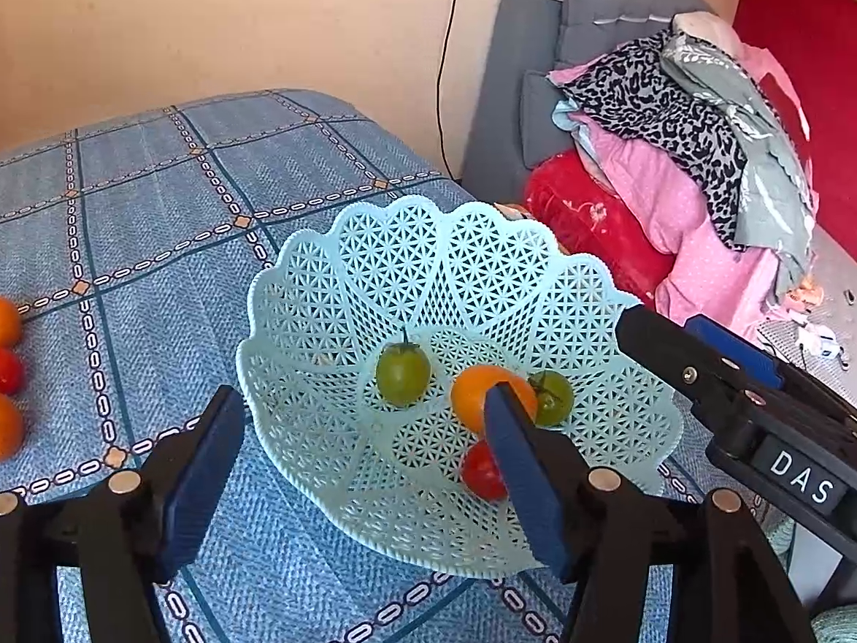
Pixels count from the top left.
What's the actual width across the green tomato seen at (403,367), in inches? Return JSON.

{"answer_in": 1.2}

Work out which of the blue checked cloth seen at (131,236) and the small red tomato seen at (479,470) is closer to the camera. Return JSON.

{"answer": "small red tomato"}

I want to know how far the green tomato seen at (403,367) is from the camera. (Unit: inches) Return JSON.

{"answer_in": 8.7}

